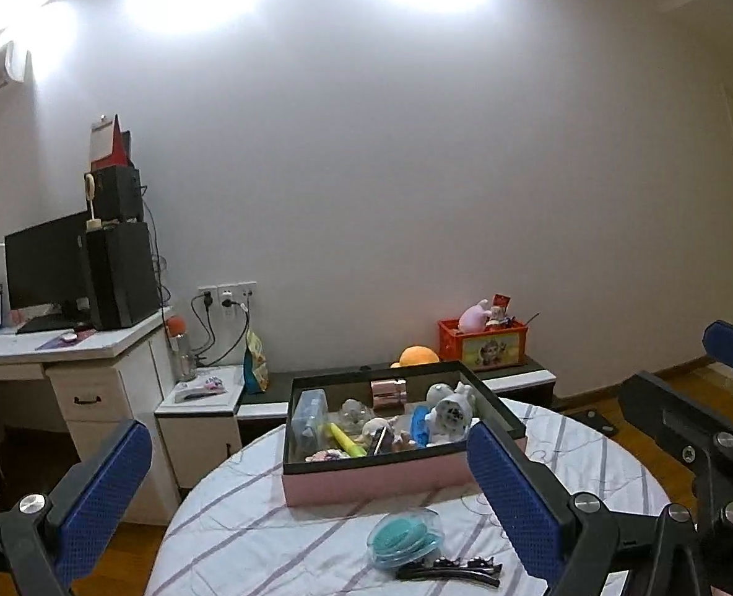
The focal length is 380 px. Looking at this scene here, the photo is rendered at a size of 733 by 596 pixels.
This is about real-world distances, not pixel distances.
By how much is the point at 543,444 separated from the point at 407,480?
0.20 metres

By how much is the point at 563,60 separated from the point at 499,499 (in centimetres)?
208.3

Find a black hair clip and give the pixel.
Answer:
(452,571)

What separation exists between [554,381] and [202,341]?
1414mm

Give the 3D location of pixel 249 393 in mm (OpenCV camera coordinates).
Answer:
(-431, 355, 1341)

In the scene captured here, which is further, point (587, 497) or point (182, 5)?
point (182, 5)

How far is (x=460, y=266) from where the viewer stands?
5.124 ft

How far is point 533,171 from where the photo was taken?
60.24 inches

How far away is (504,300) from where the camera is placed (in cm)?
157.3

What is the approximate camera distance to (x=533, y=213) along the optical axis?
1.56 meters

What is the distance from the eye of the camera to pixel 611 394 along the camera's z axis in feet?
5.87

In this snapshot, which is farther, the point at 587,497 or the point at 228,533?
the point at 228,533

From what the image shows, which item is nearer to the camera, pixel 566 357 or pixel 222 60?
pixel 222 60

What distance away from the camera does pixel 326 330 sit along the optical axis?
153.8 cm

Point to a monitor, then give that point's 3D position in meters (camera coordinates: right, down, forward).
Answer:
[47,262], at (-1.306, -0.163, 1.168)

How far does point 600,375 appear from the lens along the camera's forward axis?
1.77m

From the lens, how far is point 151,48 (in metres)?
1.22

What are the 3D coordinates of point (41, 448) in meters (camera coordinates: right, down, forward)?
(-1.747, 0.835, 1.399)

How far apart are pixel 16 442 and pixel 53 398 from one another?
0.50 meters
